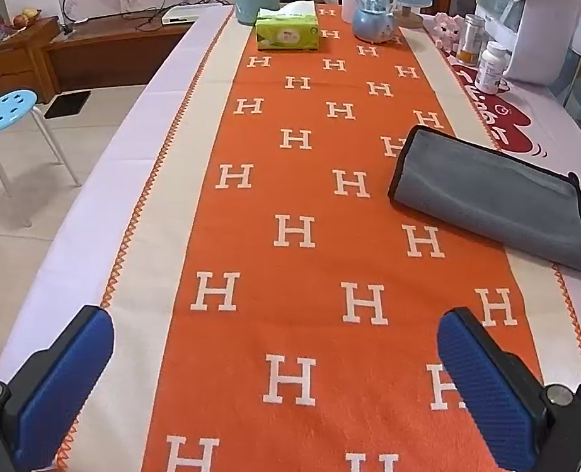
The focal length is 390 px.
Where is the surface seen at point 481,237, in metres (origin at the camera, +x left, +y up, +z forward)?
(-0.235, -0.006, 0.436)

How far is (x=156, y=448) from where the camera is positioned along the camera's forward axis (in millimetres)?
283

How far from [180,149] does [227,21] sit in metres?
0.56

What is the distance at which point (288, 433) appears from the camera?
29.9cm

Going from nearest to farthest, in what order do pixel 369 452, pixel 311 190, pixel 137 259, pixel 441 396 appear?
1. pixel 369 452
2. pixel 441 396
3. pixel 137 259
4. pixel 311 190

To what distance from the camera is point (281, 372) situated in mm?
336

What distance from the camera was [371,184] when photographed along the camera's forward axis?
0.49 metres

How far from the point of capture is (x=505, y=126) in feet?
1.97

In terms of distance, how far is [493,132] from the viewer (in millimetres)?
587

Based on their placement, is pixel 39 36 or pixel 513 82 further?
pixel 39 36

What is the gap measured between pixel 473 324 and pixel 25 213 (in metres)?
1.86

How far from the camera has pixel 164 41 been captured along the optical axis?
1914 millimetres

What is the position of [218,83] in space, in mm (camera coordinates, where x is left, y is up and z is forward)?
(132, 279, 666)

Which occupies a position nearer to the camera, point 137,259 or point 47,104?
point 137,259

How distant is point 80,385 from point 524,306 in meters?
0.43

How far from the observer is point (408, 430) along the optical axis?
0.30 metres

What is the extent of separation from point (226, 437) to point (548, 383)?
0.32 meters

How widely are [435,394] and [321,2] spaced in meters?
2.33

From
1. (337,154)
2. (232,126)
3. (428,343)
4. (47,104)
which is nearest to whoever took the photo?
(428,343)

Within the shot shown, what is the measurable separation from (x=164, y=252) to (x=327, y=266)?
181mm

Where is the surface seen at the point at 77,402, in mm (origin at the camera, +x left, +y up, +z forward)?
(55, -45, 84)

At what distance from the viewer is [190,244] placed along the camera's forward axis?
1.402 ft
